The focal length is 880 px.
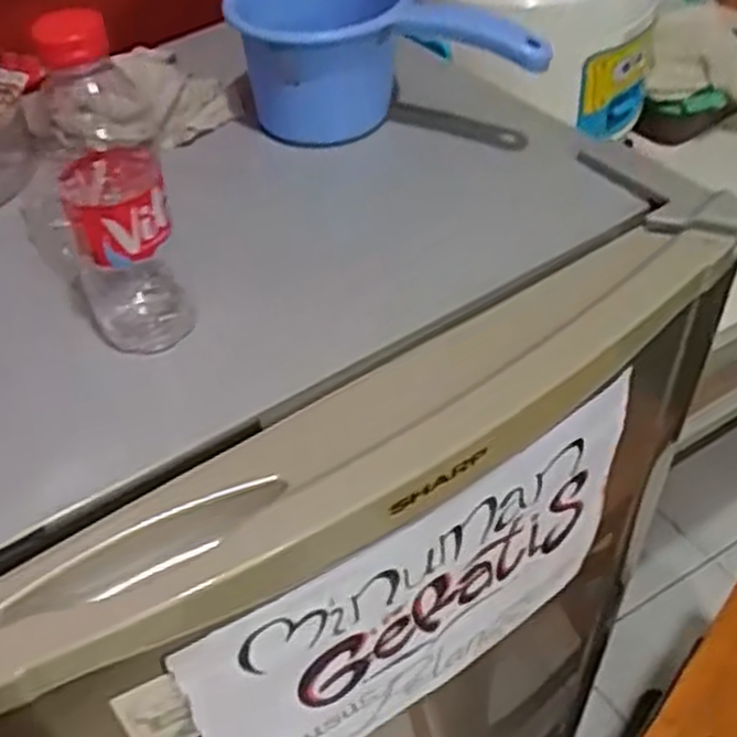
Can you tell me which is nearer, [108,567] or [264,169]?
[108,567]

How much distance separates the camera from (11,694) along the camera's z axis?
34.3 centimetres

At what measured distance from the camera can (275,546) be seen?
380 millimetres

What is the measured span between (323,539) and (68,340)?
7.62 inches

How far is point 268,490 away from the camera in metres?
0.406

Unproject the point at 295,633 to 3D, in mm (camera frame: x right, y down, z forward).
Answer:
(-37, 132, 434)

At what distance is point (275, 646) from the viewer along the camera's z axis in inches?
16.91

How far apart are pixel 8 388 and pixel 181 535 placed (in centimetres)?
15.2

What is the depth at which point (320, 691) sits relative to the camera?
19.13 inches

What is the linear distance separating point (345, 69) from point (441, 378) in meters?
0.243

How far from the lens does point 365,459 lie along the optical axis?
0.409 m

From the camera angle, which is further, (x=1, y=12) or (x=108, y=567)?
(x=1, y=12)

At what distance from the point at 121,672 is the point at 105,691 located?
0.047 ft

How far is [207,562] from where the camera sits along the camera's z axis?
37.5cm

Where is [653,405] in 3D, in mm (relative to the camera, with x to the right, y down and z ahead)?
(175, 24, 570)

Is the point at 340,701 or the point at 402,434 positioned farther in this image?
the point at 340,701

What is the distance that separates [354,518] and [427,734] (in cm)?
68.6

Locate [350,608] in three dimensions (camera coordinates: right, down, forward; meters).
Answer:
(-0.010, 0.123, 0.448)

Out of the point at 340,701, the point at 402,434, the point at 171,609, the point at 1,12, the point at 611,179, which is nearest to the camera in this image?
the point at 171,609

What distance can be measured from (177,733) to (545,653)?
23.82 inches

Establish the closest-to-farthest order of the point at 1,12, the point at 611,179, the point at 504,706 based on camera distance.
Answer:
the point at 611,179, the point at 1,12, the point at 504,706

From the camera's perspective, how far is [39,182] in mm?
564

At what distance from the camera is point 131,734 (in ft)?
1.375
